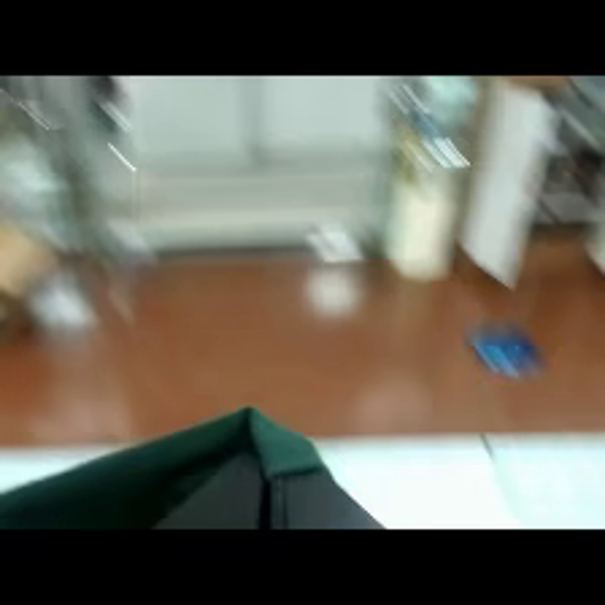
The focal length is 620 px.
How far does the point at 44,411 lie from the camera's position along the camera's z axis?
1069mm

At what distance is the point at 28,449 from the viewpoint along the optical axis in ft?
3.254

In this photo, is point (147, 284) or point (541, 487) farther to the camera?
point (147, 284)

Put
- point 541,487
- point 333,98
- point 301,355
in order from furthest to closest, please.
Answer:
point 333,98
point 301,355
point 541,487

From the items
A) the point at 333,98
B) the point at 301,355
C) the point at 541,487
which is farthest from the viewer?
the point at 333,98

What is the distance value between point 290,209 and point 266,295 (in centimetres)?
42.1

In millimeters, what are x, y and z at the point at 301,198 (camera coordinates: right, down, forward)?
(110, -397, 1757)

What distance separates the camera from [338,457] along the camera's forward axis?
94.3 cm

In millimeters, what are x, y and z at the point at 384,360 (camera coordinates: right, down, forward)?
(232, 43, 1174)

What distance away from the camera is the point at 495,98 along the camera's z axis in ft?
4.060

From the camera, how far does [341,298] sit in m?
1.368

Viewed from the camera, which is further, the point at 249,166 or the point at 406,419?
the point at 249,166

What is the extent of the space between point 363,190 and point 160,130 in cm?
60.6

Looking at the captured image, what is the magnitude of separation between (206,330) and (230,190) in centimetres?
64.3

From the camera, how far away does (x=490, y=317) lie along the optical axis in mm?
1290

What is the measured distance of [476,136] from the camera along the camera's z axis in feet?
4.364

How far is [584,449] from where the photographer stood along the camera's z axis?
3.117 feet

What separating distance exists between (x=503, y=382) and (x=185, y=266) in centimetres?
78.1

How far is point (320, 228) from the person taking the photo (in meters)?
1.625

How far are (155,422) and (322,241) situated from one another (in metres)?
0.746

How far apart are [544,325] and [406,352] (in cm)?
30.5

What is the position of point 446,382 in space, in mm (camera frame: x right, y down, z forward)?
(332, 79, 1115)
